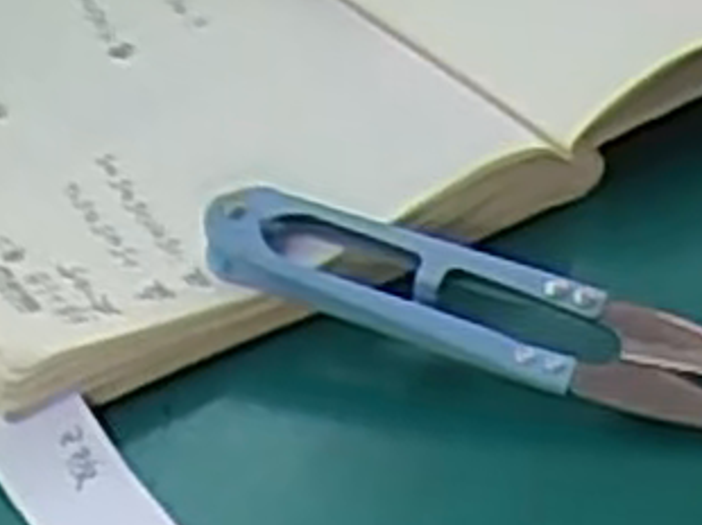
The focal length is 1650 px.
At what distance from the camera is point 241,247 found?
0.29 meters

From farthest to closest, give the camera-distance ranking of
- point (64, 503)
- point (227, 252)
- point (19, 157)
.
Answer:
point (19, 157) > point (227, 252) > point (64, 503)

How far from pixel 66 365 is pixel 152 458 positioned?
2.1 cm

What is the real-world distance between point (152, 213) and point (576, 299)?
81 millimetres

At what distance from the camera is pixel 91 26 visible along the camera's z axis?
0.35m

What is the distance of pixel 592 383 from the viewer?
27.2 centimetres

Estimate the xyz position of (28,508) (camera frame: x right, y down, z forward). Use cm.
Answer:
(-5.0, 3.8, 26.0)

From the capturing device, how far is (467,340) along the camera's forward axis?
0.28 m

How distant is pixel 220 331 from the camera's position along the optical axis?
287mm

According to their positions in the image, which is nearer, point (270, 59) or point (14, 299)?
point (14, 299)

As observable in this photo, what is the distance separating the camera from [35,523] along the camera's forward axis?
0.845ft

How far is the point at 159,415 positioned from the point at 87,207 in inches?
1.98

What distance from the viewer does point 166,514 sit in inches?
10.19

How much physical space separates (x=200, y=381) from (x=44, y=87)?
8.4 cm

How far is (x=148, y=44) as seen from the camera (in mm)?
345

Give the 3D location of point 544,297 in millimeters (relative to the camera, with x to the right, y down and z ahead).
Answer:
(33, 6, 283)

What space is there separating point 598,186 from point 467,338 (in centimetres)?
6.6

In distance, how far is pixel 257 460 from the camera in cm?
27.3

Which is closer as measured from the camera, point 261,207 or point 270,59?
point 261,207

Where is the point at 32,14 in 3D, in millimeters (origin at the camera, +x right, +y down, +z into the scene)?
(-67, -52, 355)

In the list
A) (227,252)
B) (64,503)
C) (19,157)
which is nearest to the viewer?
(64,503)

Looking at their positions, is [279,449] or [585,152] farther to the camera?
[585,152]
